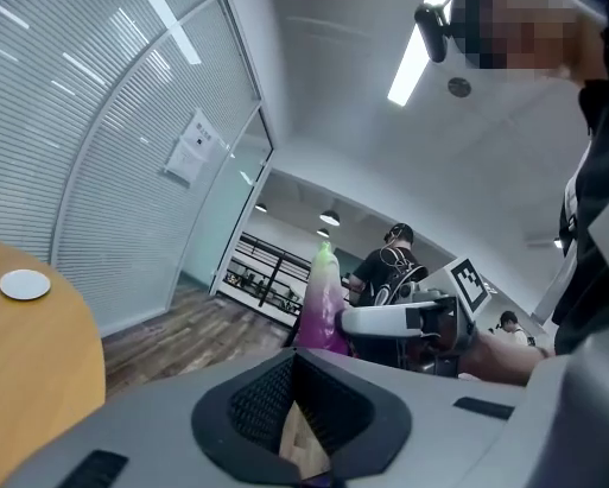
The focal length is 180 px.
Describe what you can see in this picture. A tilted view of an office-like room shows a gripper holding a purple object with a pale green tip, with people, a glass partition with blinds and a wooden-topped table around it.
Please verify whether the lens is less than 0.52 m from pixel (x=132, y=228). no
So which is further, the eggplant near (x=324, y=304) or pixel (x=252, y=124)? pixel (x=252, y=124)
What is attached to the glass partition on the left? Sheets of white paper are attached to the glass partition.
what is distance of pixel (x=209, y=249) to the camera
(in m) 2.06
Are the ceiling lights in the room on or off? The ceiling lights are on.
